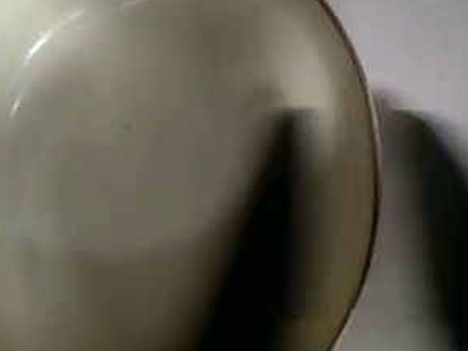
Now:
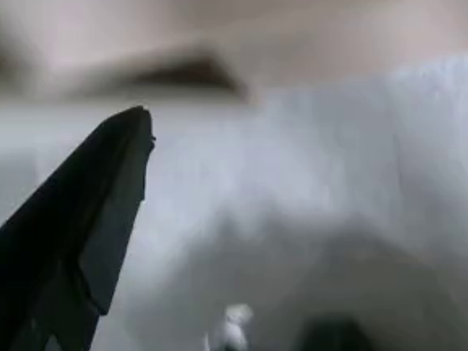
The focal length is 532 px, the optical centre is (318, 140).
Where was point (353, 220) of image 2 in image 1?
out of view
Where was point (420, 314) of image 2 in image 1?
out of view
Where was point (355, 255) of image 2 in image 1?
out of view
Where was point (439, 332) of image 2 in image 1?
out of view
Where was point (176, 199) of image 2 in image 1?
out of view
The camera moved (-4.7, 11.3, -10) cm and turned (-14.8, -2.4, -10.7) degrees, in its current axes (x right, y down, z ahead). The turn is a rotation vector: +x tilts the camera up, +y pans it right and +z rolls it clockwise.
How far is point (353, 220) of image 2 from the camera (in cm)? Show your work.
In image 1: out of view, so can't triangulate
Depth by eye: about 69.4 cm
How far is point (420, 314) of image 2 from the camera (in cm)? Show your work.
In image 1: out of view, so can't triangulate
Depth by eye: about 67.4 cm
